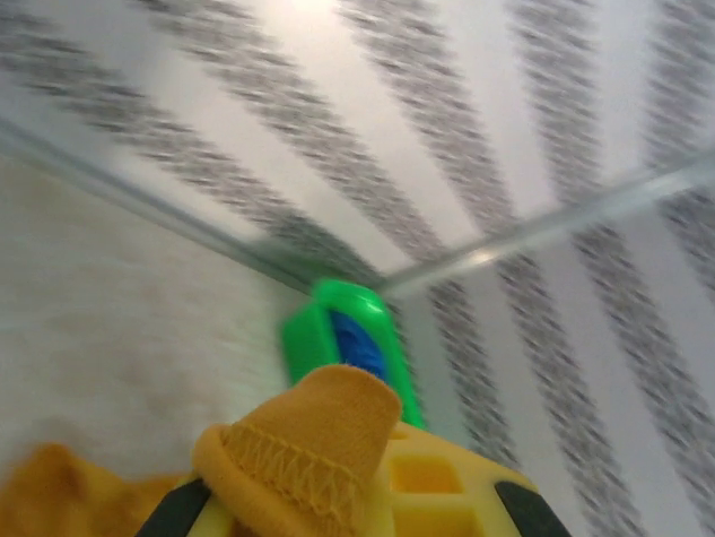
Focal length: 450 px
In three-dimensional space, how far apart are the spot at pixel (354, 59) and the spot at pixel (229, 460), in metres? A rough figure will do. Close to 0.44 metres.
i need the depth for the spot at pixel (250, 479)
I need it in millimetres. Its depth is about 65 millimetres.
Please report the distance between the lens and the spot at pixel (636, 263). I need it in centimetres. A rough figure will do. Somewhere near 71 centimetres.
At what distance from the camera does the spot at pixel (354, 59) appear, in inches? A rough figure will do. Its depth is about 17 inches.
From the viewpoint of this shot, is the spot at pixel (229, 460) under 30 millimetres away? No.
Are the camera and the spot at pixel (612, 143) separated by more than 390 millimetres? Yes.
